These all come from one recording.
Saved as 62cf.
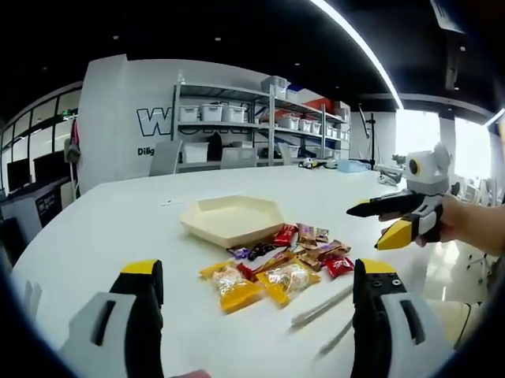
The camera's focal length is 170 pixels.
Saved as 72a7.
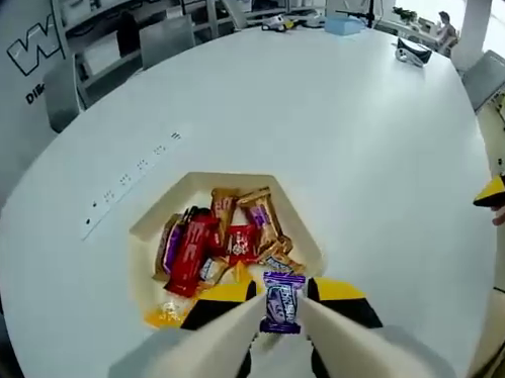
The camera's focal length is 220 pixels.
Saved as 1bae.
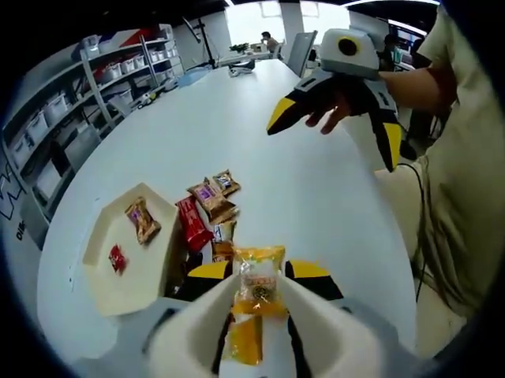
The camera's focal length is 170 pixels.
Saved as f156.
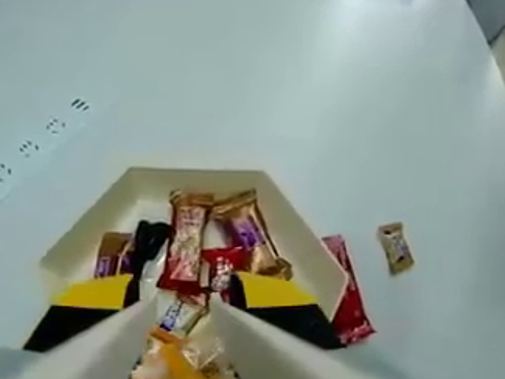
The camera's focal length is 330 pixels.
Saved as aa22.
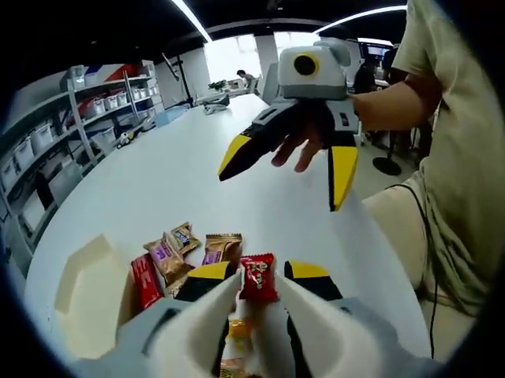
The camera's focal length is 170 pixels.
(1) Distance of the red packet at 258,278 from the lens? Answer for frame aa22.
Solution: 12cm.
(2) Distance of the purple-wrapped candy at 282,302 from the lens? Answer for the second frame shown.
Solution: 12cm.
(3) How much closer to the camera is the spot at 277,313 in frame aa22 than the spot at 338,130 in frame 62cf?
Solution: 360cm.
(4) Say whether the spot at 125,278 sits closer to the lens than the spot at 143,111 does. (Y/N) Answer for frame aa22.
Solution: Y.
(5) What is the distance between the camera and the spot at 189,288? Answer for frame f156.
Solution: 22cm.
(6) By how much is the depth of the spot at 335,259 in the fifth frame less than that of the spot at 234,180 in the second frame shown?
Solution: 13cm.
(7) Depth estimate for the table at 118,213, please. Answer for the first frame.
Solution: 35cm.
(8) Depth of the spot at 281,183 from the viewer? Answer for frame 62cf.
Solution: 74cm.
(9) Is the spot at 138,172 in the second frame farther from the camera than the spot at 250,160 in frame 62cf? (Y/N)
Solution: N.
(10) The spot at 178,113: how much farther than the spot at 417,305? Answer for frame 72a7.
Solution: 27cm.
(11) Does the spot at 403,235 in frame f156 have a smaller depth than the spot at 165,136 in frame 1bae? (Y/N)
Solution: Y.
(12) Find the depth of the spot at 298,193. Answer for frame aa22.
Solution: 22cm.
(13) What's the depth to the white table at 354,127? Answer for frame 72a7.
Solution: 34cm.
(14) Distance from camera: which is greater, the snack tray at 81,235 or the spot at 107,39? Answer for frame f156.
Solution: The spot at 107,39.
